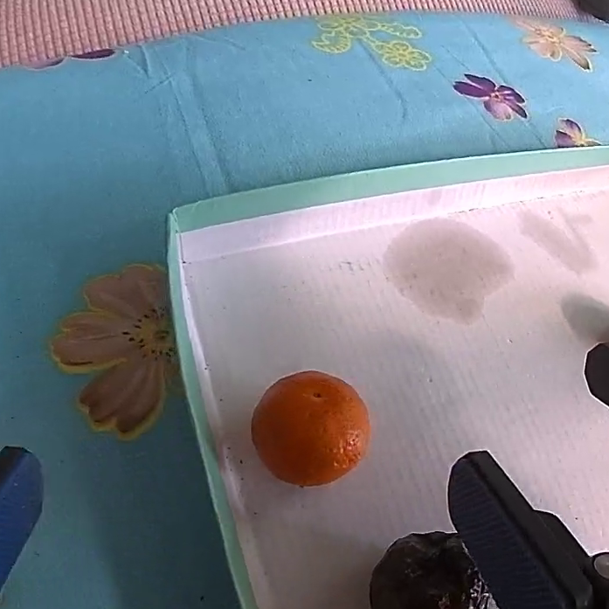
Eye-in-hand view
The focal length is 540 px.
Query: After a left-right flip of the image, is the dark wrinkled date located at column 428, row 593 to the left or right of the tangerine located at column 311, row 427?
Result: left
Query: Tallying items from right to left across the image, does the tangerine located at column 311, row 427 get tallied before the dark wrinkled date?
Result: no
